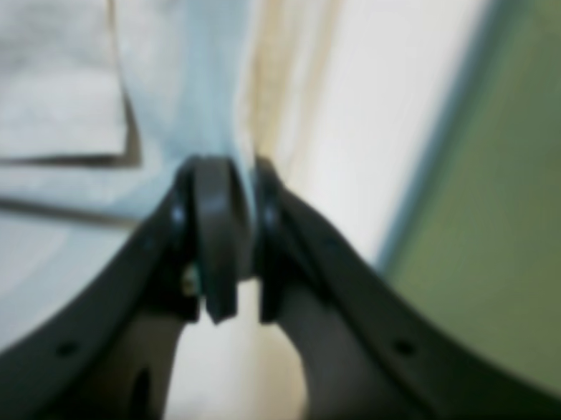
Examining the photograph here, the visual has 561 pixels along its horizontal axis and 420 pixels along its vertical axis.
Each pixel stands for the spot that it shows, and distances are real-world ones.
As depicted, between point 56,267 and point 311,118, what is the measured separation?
0.351 feet

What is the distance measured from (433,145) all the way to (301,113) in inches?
2.62

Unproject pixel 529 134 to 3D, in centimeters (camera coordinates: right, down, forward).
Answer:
(11.7, -3.6, 19.8)

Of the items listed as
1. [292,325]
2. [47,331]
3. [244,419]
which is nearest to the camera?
[47,331]

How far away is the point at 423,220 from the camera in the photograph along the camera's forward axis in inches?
7.56

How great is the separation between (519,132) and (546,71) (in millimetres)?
27

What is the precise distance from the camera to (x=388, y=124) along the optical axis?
0.17 m

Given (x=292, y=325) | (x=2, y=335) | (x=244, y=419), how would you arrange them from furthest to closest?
(x=244, y=419)
(x=2, y=335)
(x=292, y=325)

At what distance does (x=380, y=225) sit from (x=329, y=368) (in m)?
0.12

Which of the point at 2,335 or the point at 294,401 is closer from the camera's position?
the point at 2,335

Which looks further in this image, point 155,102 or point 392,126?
point 392,126

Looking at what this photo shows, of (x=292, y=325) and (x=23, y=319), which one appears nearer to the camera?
(x=292, y=325)

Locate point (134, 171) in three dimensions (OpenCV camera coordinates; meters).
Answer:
(-0.048, -0.013, 0.126)

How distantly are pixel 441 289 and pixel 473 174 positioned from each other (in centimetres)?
6.2

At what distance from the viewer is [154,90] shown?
12.0 cm

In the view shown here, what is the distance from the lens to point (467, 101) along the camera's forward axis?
0.18m

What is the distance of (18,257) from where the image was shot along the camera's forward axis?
127 mm

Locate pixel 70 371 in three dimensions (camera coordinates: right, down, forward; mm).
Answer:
(-29, 22, 51)

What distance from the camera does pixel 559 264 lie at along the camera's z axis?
0.25 metres

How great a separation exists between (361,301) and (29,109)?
11.3cm

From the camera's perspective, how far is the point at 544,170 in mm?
212

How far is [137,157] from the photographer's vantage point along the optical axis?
125mm

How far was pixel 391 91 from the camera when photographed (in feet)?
0.53
